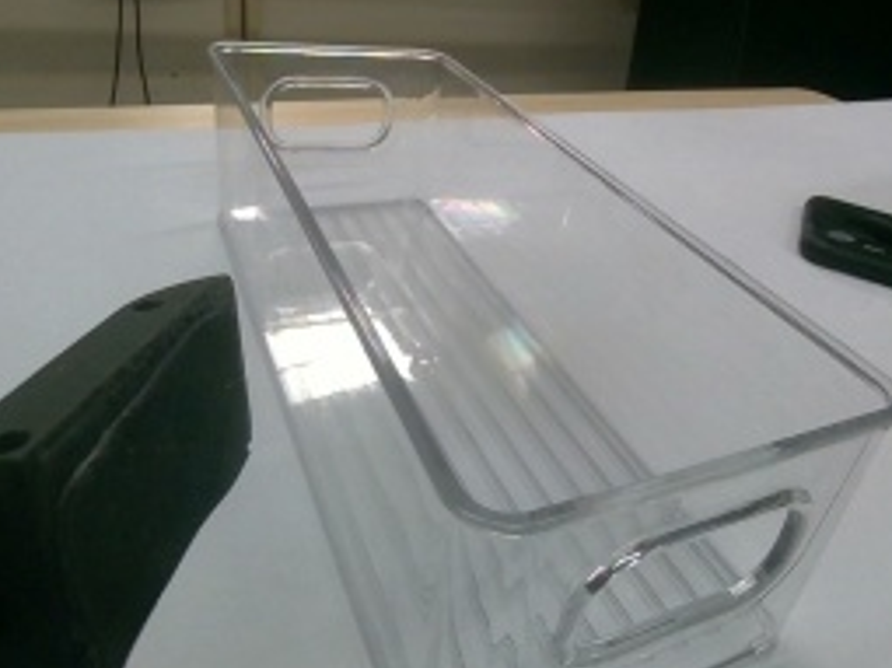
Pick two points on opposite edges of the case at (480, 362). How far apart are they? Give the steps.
Actual span ≈ 12.8 cm
Edges: (336, 559), (613, 181)
Apparent span = √((613 − 336)² + (559 − 181)²) = 469 px
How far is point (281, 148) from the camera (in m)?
0.33
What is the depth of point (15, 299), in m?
0.26
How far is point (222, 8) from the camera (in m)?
1.42
